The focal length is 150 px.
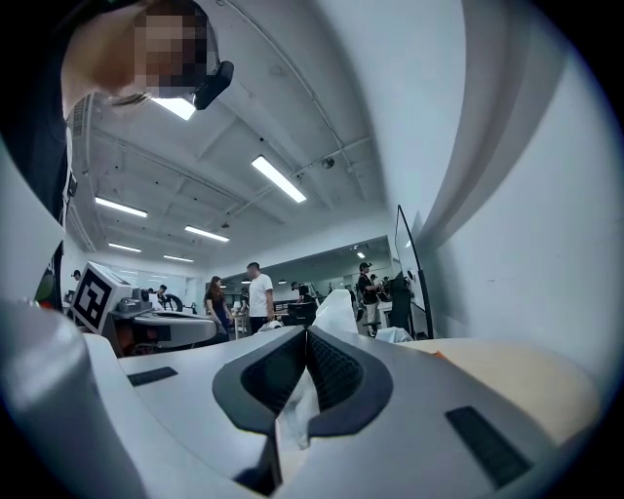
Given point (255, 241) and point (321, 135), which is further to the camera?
point (255, 241)

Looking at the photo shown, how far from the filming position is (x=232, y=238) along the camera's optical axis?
5273mm

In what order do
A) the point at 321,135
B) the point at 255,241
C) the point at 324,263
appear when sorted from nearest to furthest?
the point at 321,135 → the point at 255,241 → the point at 324,263

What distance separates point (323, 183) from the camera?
113.60 inches

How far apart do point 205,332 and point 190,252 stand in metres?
7.133

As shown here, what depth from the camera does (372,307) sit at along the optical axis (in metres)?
2.722

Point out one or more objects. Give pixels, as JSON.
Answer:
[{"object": "tissue", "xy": [333, 313]}]

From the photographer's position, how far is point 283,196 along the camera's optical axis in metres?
3.396

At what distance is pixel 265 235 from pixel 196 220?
7.452 ft

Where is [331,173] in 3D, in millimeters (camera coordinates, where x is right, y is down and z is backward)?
(418, -1512, -2666)

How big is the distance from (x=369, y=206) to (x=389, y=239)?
940 millimetres

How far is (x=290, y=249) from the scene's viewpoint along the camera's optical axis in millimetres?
4104

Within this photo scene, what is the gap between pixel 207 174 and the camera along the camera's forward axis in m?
2.292

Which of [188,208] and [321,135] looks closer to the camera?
[321,135]

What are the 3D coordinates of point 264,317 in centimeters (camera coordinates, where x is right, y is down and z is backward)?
(-71.7, 103.4, -213.7)

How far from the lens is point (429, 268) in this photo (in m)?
1.515

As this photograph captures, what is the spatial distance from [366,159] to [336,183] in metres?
0.885

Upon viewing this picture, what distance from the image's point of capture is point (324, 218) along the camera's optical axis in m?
3.775
